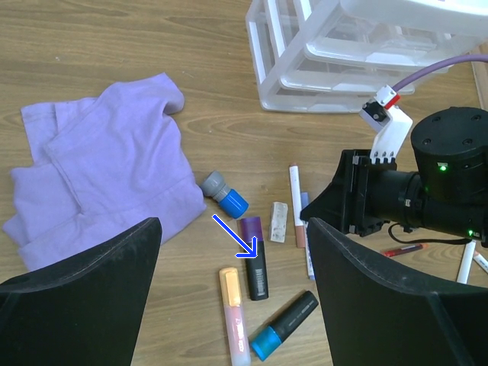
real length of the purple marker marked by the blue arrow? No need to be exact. 10 cm.
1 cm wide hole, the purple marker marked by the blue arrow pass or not No.
